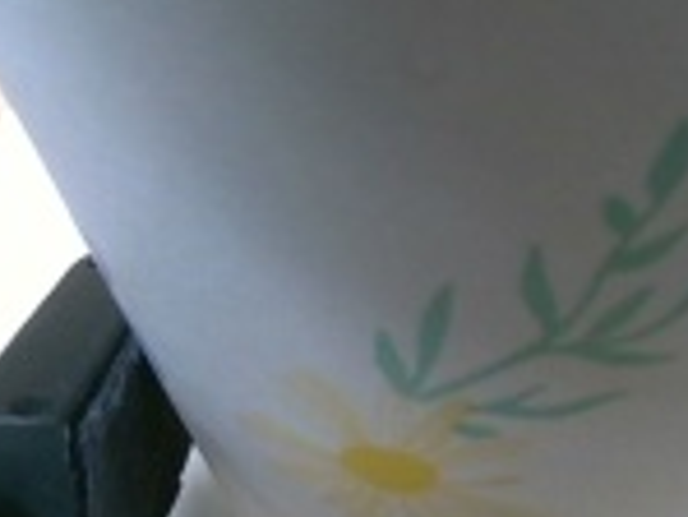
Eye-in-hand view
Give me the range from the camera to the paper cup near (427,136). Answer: About 4.4cm from the camera.
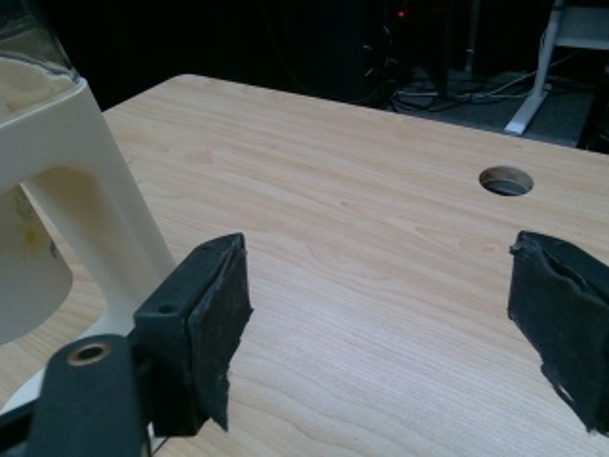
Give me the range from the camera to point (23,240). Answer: About 17.8cm from the camera.
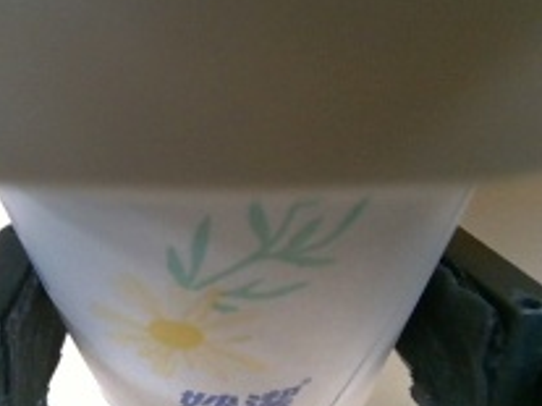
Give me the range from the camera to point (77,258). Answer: About 6.0cm from the camera.
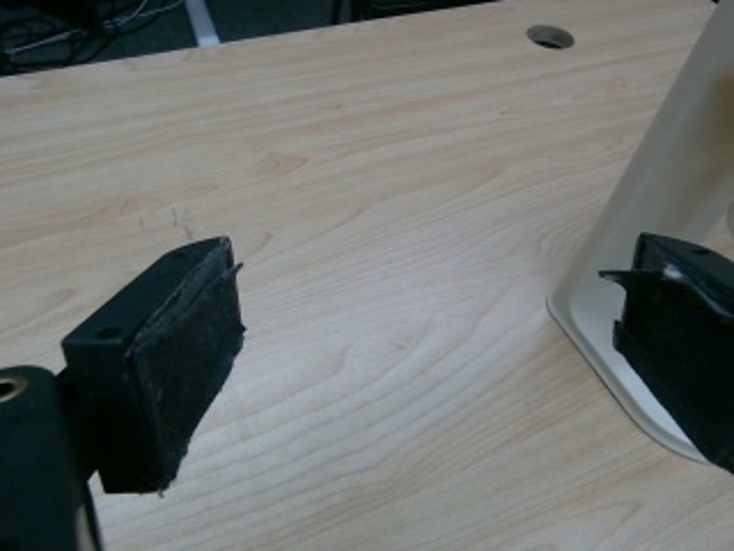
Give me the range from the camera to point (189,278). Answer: About 8.9cm from the camera.
